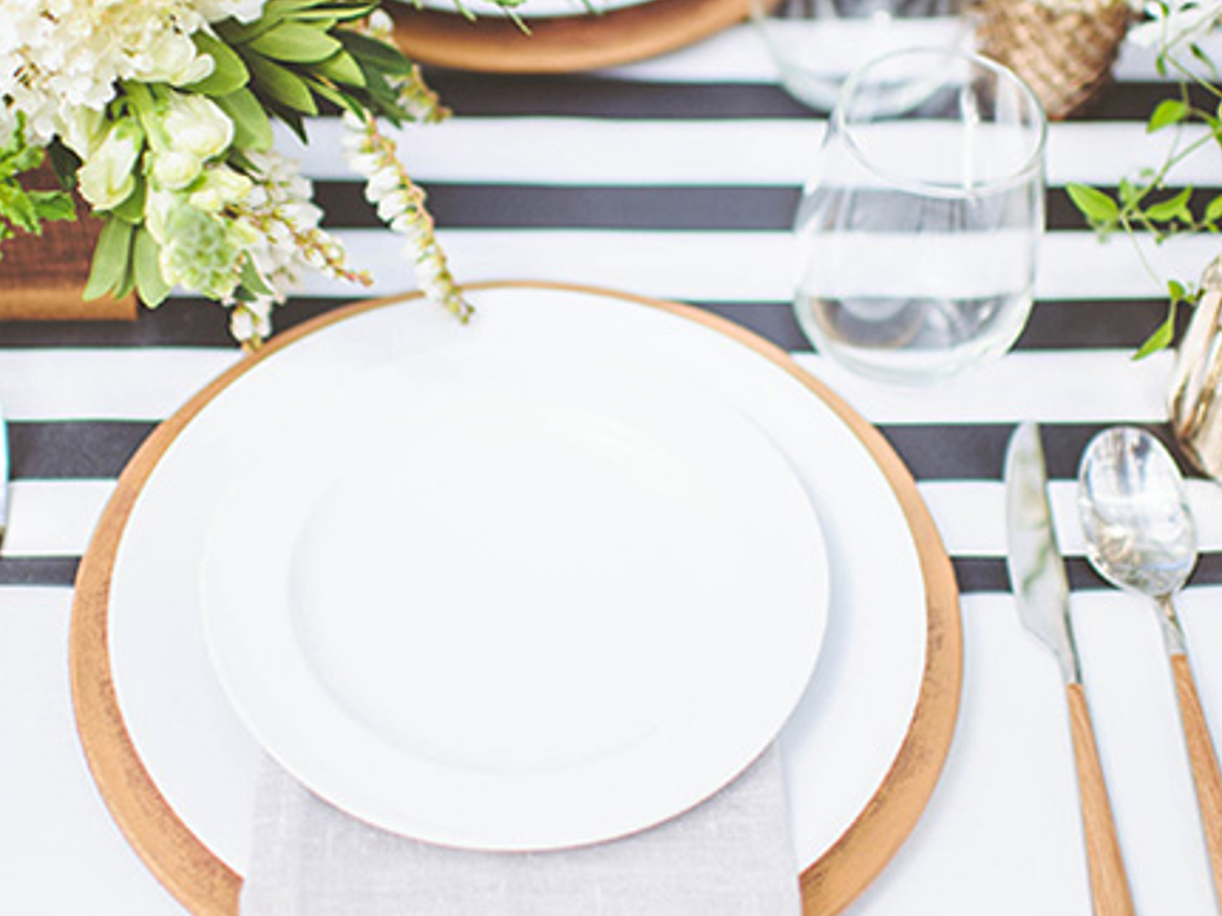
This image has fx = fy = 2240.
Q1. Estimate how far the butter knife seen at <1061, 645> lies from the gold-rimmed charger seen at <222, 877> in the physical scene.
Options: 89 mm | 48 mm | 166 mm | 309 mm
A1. 309 mm

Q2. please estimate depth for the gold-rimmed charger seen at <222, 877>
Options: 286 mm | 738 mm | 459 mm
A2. 738 mm

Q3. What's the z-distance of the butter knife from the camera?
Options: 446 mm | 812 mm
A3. 812 mm

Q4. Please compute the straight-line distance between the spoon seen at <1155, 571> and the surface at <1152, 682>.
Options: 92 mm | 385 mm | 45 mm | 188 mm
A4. 45 mm

